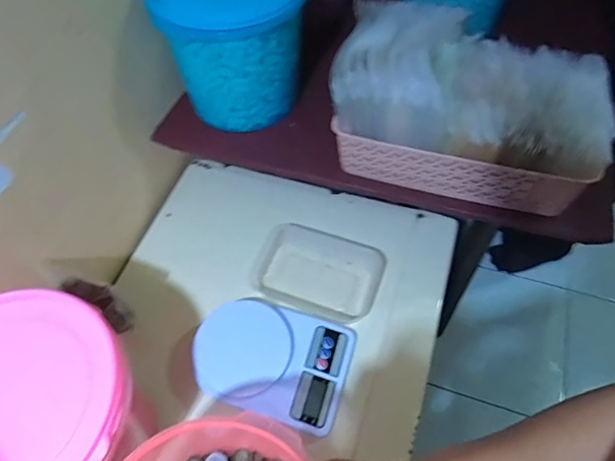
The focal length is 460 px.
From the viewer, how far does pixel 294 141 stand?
0.673 meters

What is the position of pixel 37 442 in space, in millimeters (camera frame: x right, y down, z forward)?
(-237, 186, 403)

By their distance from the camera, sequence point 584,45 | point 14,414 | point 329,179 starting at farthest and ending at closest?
point 584,45 → point 329,179 → point 14,414

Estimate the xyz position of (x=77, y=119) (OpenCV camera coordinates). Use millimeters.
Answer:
(-338, -163, 676)

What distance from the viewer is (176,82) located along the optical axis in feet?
2.330

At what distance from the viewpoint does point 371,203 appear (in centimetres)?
73.6

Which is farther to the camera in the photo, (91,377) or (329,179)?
(329,179)

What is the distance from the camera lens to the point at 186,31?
1.862 feet

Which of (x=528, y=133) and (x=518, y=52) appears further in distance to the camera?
(x=518, y=52)

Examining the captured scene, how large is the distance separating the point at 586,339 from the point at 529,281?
0.312 metres

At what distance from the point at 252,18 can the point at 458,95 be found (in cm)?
27.5

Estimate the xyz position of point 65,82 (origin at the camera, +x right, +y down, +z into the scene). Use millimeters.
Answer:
(-342, -209, 648)

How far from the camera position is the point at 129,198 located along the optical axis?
2.450 ft

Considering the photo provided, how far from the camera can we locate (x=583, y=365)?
1583mm

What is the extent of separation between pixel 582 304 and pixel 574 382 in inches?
11.74

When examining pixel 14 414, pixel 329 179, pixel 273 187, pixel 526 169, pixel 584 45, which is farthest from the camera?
pixel 584 45

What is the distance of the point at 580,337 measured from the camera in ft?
5.023

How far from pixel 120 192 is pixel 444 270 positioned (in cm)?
51.5

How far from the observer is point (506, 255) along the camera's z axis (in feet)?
4.779

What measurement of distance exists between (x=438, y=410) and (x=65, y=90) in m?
1.098

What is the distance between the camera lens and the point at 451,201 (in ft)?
2.063

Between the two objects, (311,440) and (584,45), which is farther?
(584,45)

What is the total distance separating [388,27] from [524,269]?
3.568ft
